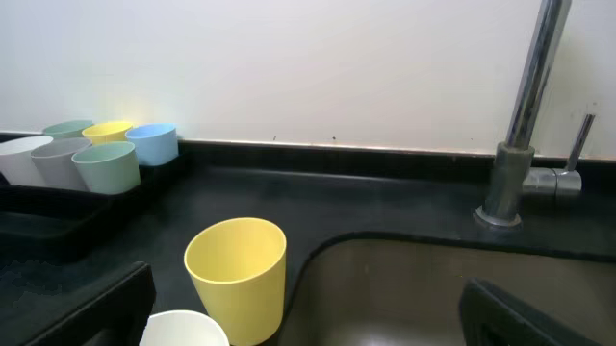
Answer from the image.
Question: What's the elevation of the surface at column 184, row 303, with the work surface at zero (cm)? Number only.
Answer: 0.0

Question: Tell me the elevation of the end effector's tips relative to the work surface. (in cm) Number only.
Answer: 17.0

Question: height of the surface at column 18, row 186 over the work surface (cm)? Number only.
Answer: 3.7

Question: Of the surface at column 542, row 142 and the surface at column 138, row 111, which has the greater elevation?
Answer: surface at column 138, row 111

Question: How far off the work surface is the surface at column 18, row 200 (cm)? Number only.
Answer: 1.6

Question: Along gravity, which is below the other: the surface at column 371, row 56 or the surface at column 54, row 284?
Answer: surface at column 54, row 284

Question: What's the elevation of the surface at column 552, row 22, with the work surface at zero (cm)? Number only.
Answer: 22.4

